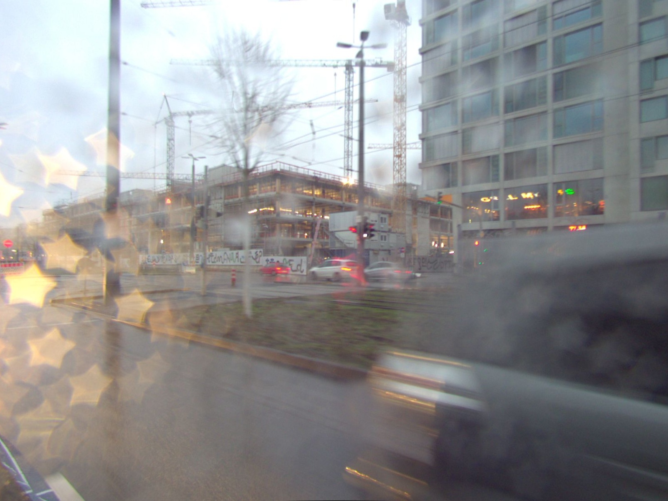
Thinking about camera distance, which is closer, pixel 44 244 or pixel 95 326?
pixel 95 326

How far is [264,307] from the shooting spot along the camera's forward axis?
12.0 meters

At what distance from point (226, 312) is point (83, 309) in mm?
4728

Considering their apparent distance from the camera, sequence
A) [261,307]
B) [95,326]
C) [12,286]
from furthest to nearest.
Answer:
[12,286], [261,307], [95,326]

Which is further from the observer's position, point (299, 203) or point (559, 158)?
point (299, 203)

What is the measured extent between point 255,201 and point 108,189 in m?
61.0

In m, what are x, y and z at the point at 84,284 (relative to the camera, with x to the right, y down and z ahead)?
(-9.36, 1.24, 15.80)

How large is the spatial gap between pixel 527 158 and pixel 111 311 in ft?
120

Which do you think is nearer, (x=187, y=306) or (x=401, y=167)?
(x=187, y=306)

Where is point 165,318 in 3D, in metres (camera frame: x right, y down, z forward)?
(-3.98, 1.55, 9.90)

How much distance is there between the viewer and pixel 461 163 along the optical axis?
41.8 m

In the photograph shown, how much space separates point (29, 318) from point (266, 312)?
6111 millimetres

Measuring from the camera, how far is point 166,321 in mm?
9390

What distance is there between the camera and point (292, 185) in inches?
2976

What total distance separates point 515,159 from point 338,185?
145 ft

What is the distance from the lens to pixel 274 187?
7882cm

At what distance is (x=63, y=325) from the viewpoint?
975cm

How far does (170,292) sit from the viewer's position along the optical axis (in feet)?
55.2

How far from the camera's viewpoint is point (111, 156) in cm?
1277

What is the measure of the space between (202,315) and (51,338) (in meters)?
3.35

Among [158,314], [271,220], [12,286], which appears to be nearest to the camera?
[158,314]

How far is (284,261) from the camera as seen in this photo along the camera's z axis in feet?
165

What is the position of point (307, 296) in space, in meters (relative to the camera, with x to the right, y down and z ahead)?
(-0.95, 1.61, 14.96)
